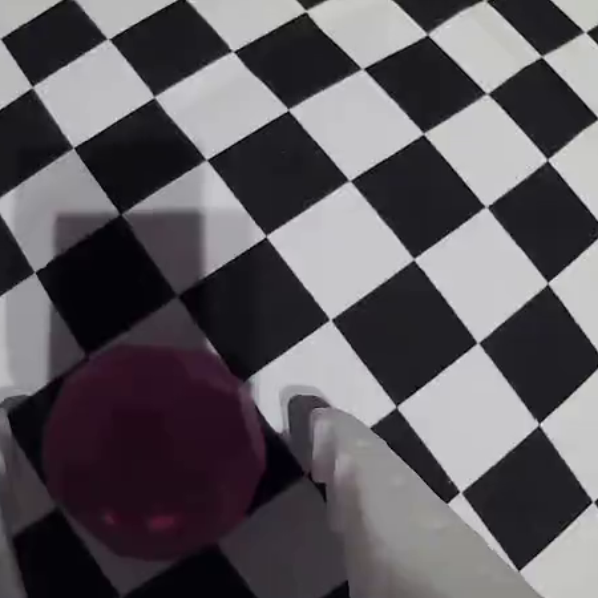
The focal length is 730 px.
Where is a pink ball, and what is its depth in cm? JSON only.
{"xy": [152, 452], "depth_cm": 9.9}
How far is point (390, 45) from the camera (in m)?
0.152
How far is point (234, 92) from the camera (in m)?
0.149
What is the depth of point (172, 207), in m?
0.141
